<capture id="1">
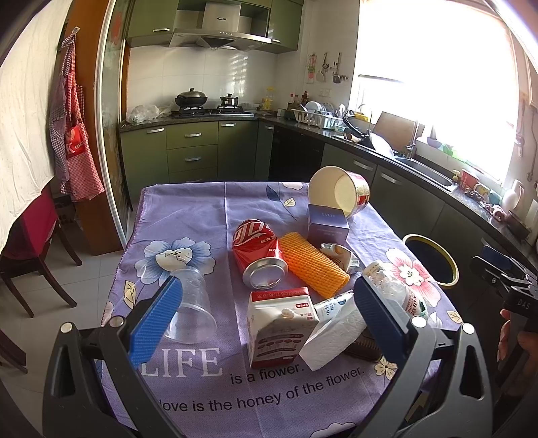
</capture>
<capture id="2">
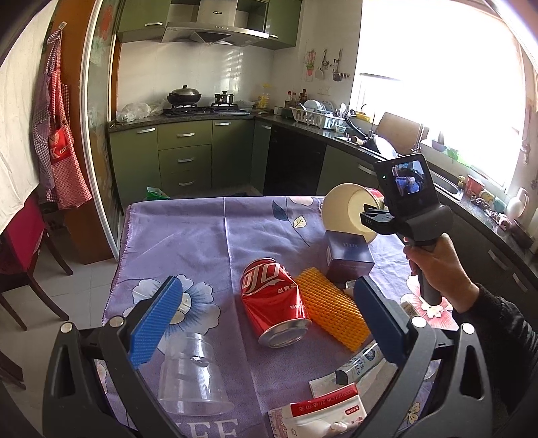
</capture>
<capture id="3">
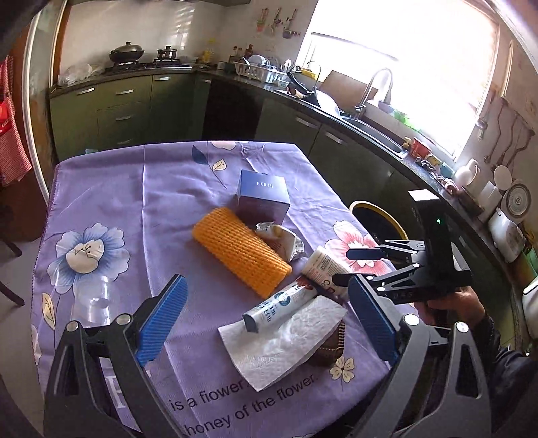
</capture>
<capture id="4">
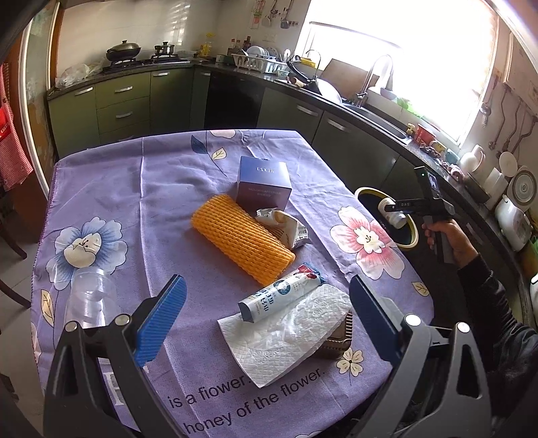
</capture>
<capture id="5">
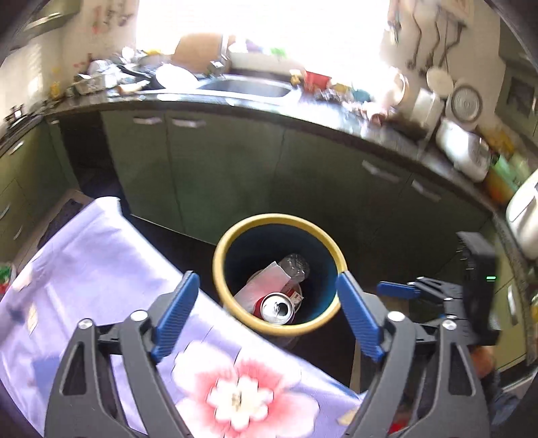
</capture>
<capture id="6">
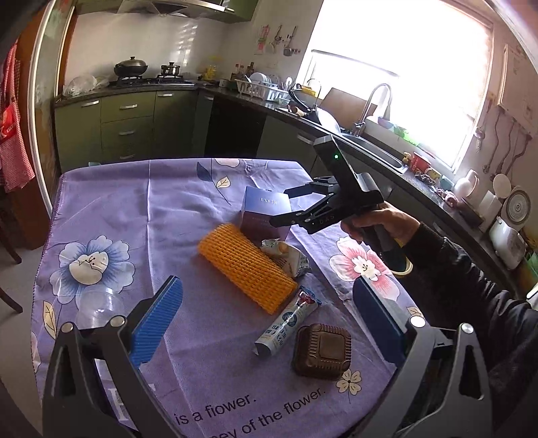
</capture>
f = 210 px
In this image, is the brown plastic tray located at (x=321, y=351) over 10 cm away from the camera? yes
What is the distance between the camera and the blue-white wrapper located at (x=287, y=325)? 20.6 cm
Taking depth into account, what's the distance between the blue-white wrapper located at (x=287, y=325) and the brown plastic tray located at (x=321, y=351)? 4.9 cm
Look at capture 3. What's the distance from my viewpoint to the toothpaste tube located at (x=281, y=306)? 21.5 cm
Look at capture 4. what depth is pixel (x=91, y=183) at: 27.6 cm
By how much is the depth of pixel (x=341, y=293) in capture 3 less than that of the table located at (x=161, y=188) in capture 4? 5.4 cm
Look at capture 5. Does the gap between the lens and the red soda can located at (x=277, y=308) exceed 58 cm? no
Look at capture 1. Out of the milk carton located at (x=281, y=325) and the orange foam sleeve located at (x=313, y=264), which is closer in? the milk carton
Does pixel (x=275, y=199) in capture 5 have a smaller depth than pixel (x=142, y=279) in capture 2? no
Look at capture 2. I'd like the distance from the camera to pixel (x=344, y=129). 140.3 cm
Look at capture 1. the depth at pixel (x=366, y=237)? 43.7 cm
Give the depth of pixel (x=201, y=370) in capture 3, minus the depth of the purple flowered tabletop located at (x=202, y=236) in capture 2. -22.0 cm
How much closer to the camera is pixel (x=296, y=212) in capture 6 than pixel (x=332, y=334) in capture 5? 52.4 cm
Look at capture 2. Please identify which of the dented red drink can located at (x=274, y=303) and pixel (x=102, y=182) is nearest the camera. the dented red drink can located at (x=274, y=303)
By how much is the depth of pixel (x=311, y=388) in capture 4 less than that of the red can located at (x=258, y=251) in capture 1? 13.5 cm
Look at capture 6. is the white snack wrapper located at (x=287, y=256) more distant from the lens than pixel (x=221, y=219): no
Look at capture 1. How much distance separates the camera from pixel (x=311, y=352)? 20.1 cm
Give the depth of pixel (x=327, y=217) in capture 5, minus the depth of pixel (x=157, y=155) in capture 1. -80.1 cm
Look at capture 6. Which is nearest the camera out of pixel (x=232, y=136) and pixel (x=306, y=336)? pixel (x=306, y=336)
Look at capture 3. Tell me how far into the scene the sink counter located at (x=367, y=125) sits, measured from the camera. 109.9 cm
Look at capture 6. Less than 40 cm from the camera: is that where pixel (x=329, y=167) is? yes
